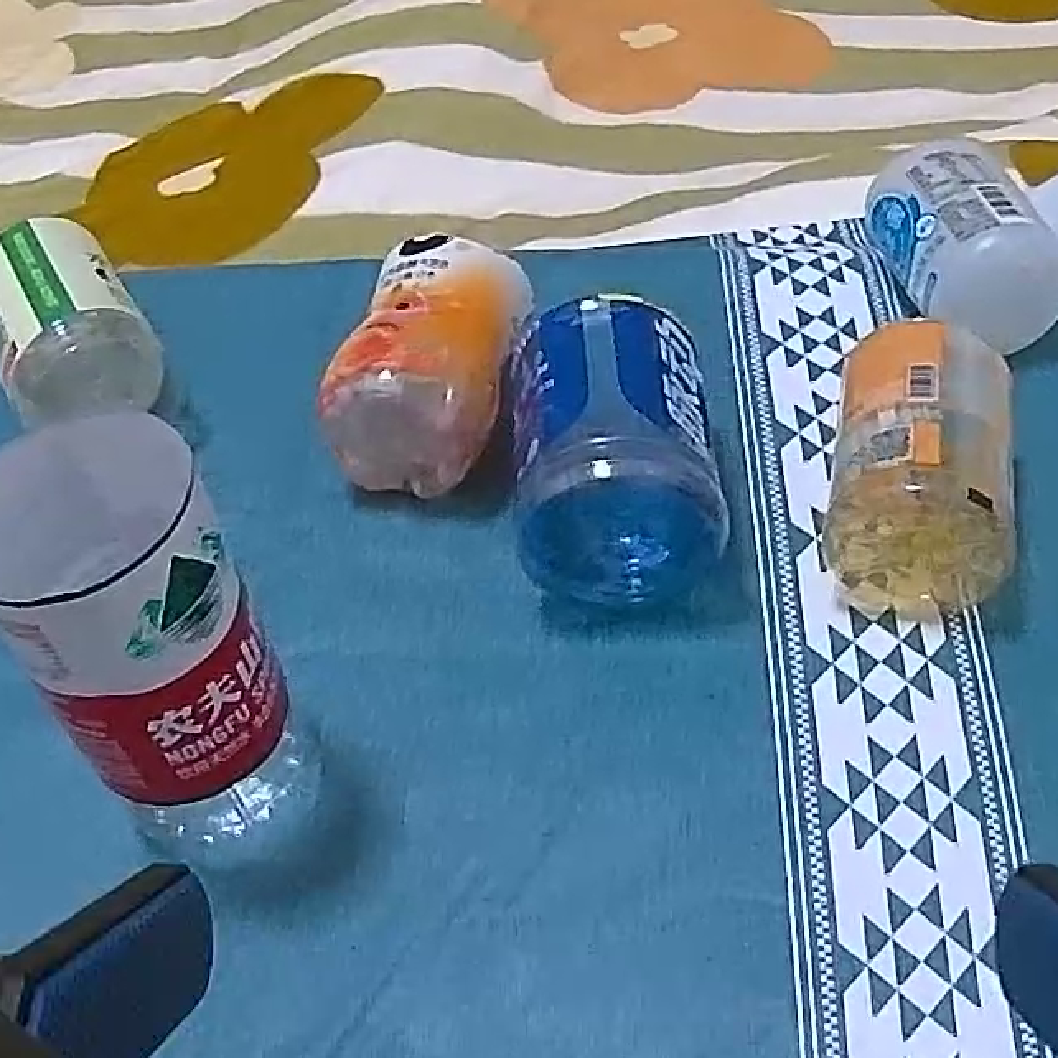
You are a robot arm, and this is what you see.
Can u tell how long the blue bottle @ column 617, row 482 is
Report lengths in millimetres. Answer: about 101 millimetres
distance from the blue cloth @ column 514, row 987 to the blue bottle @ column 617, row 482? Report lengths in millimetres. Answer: about 146 millimetres
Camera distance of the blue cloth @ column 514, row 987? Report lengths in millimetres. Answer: about 320 millimetres
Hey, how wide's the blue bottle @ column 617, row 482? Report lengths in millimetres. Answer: about 60 millimetres
